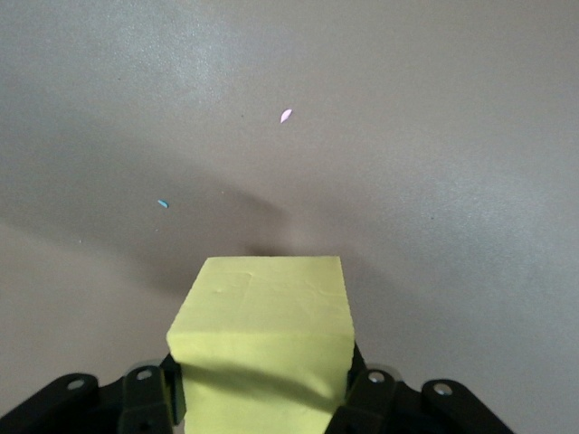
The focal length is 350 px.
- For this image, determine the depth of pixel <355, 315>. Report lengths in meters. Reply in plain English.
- Approximately 0.237 m.
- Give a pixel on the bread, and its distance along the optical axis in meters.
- I can't spot any bread.
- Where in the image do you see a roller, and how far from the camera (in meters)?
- There isn't a roller in this view.
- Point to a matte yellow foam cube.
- <262, 339>
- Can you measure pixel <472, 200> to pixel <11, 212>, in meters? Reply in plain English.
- Looks like 0.288 m.
